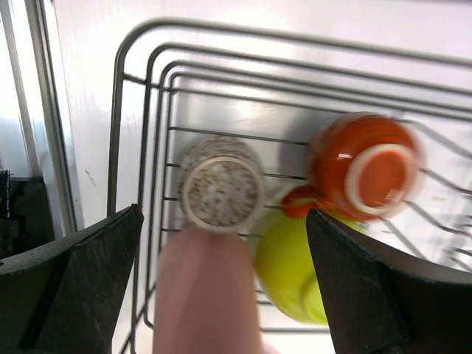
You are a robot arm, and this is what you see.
Operator: From which side should air be blown at the dark red-orange mug at 366,160 to move it away from the photo's middle, left or right?
Robot: left
Operator: Suppose another picture is butted against this photo's left edge. Is the dark red-orange mug at 366,160 nearer that shared border than the opposite edge?
Robot: no
